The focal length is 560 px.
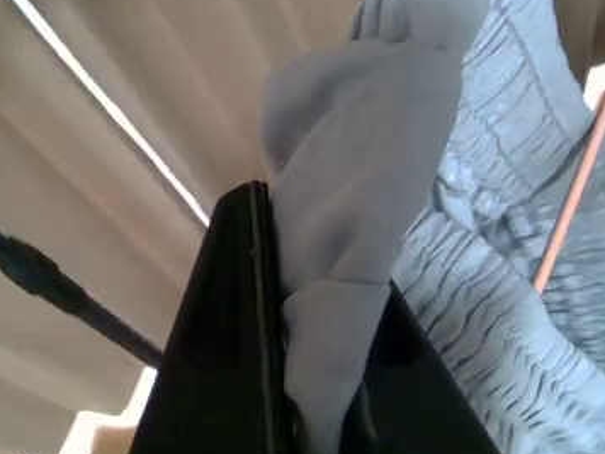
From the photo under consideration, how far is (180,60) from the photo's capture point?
0.634 metres

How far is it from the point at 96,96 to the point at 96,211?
0.182m

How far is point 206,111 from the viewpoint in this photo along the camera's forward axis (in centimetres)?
69.9

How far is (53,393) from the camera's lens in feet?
3.066

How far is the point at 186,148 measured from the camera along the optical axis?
72.3cm

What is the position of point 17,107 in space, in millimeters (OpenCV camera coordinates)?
(-312, -131, 566)

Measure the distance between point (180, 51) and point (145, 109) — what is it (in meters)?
0.083

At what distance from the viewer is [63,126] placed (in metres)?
0.610

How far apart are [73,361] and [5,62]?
551mm

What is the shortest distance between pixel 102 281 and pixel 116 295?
0.148 ft

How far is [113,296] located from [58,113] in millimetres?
371

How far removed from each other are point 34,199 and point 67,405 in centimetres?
49.0

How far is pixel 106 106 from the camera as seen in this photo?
620 millimetres

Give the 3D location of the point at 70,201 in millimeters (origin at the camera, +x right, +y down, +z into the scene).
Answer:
(-307, -34, 694)

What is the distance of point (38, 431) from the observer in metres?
1.002

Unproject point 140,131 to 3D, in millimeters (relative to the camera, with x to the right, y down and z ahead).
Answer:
(-205, -120, 670)

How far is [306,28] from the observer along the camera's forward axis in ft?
2.264

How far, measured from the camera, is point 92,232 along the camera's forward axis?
2.474ft
